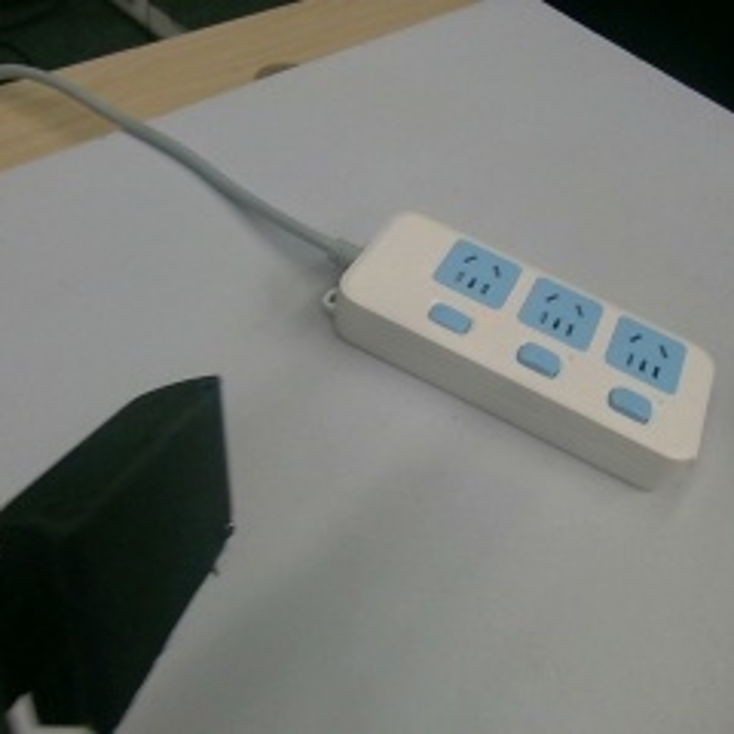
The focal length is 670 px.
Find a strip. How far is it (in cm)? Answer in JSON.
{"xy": [530, 337], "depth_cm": 28.8}
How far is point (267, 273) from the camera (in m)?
0.319
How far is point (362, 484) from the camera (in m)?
0.264
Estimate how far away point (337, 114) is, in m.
0.408
